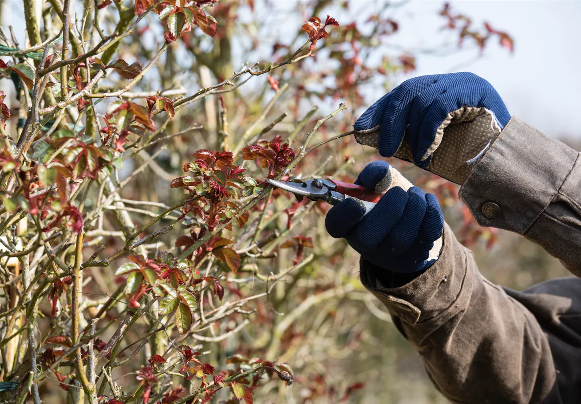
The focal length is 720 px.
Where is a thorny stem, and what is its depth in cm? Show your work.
Position in the image: (263, 191)
Edges: (178, 261), (345, 107)
Size in pixels = sqrt((345 - 178)**2 + (261 - 107)**2) = 227 px
Physical size ~ 20.1 cm
Depth = focal length * physical size / size in pixels = 720 * 20.1 / 227 = 63.8 cm
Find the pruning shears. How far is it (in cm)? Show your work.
Position in the image: (329, 191)
Edges: (266, 179), (380, 198)
Size in pixels = sqrt((380 - 266)**2 + (198 - 179)**2) = 116 px
Physical size ~ 11.3 cm
Depth = focal length * physical size / size in pixels = 720 * 11.3 / 116 = 70.1 cm
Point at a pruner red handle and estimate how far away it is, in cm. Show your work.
Position in the image: (357, 191)
Edges: (329, 180), (380, 198)
Size in pixels = sqrt((380 - 329)**2 + (198 - 180)**2) = 54 px
Physical size ~ 5.6 cm
Depth = focal length * physical size / size in pixels = 720 * 5.6 / 54 = 74.7 cm
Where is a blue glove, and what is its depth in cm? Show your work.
Position in the image: (436, 122)
Edges: (355, 129), (509, 115)
Size in pixels = sqrt((509 - 355)**2 + (129 - 115)**2) = 155 px
Physical size ~ 14.9 cm
Depth = focal length * physical size / size in pixels = 720 * 14.9 / 155 = 69.2 cm
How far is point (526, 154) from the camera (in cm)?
70.7
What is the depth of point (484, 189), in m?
0.709
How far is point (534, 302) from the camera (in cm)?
87.9
